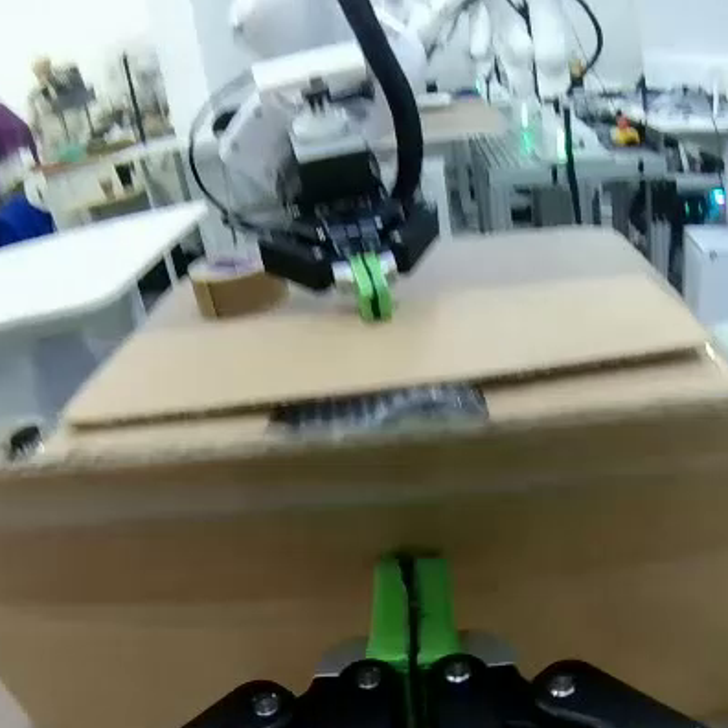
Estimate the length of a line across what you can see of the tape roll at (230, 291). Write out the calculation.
Real size ~ 10.7 cm
Edges: (193, 288), (285, 288)
Size in pixels = 285 - 193 = 92 px
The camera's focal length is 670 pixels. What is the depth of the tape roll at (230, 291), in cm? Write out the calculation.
Distance from the camera = focal length * real size / size in pixels = 670 * 10.7 / 92 = 77.9 cm
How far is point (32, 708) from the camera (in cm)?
26.5
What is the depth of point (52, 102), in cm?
443.2
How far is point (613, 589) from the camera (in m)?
0.199
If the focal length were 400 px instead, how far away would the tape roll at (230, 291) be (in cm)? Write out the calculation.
Distance from the camera = focal length * real size / size in pixels = 400 * 10.7 / 92 = 46.5 cm
